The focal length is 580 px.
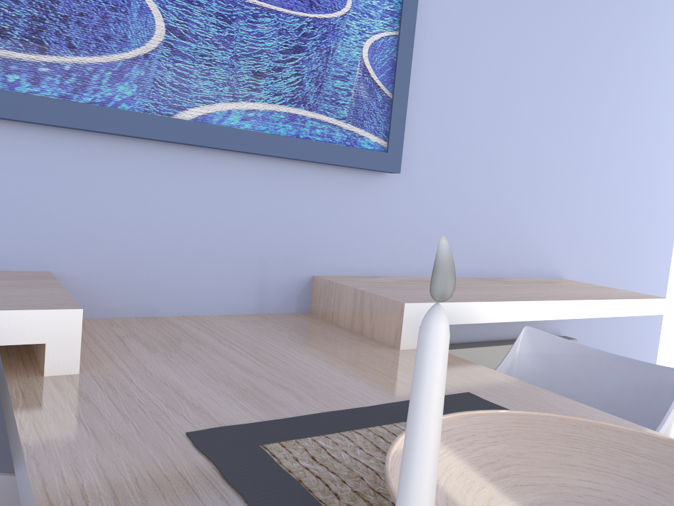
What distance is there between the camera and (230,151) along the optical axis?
1671 millimetres

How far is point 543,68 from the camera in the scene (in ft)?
7.69

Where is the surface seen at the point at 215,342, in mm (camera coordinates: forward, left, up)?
(1394, 290, -215)

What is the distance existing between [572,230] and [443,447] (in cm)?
207

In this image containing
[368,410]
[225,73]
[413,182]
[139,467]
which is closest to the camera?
[139,467]

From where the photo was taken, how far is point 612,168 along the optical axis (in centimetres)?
268

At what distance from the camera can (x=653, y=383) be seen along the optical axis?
134 cm

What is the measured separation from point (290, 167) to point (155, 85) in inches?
18.6

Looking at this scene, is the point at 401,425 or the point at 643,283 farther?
the point at 643,283

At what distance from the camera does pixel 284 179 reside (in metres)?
1.77

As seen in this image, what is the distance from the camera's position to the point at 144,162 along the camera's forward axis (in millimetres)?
1545

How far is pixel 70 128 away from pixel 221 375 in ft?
2.36

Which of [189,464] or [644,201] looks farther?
[644,201]

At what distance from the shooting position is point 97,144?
148 cm

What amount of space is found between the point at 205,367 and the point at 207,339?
0.77 feet

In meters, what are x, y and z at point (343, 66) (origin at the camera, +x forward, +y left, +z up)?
(1.76, -0.02, 0.56)

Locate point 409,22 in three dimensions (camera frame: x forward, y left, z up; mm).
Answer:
(1868, -233, 736)

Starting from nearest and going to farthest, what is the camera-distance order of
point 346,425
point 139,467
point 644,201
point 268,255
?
point 139,467, point 346,425, point 268,255, point 644,201

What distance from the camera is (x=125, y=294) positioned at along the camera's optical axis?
1.56 metres

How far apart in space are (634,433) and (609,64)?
86.8 inches

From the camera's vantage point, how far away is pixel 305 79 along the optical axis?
5.56 ft

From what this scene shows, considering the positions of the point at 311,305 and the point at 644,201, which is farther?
the point at 644,201

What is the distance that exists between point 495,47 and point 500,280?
88 centimetres
